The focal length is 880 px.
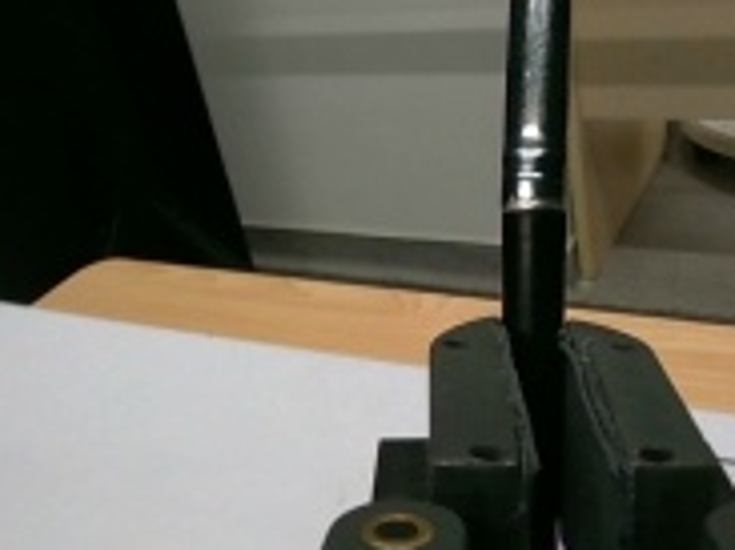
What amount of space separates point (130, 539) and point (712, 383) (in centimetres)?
28.6

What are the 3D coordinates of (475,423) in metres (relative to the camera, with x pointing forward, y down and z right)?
(0.081, 0.014, 0.010)

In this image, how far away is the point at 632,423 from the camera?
79 millimetres

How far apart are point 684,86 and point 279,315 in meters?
1.04

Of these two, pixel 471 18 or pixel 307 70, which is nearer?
pixel 471 18

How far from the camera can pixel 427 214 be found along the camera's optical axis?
5.622 ft

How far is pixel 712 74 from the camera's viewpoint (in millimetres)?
1344

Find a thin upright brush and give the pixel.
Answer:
[532, 82]

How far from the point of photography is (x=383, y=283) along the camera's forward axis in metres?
1.75

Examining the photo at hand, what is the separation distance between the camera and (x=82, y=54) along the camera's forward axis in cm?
151.5

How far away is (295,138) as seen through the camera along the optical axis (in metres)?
1.77

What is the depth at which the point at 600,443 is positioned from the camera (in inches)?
3.09

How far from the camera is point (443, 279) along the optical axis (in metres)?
1.73

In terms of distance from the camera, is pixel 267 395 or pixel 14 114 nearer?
pixel 267 395

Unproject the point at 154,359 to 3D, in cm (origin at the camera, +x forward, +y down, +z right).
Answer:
(52.2, 5.0, -12.2)

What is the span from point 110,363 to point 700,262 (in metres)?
1.32

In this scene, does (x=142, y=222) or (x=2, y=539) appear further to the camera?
(x=142, y=222)

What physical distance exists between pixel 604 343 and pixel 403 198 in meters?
1.63
